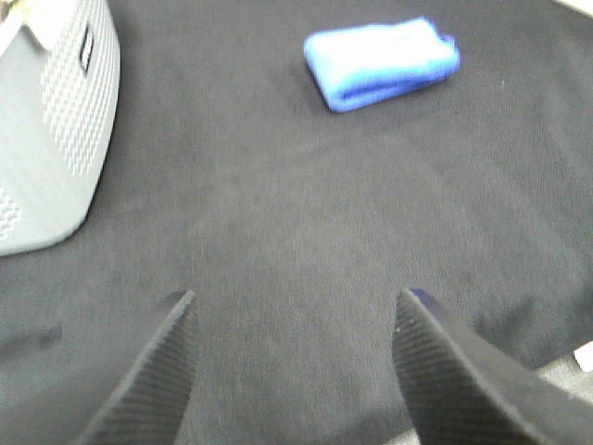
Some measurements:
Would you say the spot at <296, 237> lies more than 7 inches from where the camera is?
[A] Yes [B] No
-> [A] Yes
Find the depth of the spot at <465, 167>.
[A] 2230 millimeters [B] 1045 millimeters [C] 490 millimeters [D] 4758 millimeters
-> [C] 490 millimeters
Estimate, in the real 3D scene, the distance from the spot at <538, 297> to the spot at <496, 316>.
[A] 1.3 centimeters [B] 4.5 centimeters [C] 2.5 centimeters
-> [B] 4.5 centimeters
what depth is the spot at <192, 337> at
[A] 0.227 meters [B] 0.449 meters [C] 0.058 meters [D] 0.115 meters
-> [D] 0.115 meters
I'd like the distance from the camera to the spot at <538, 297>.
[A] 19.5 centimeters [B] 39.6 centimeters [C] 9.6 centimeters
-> [B] 39.6 centimeters
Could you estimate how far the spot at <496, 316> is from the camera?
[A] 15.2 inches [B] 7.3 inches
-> [A] 15.2 inches
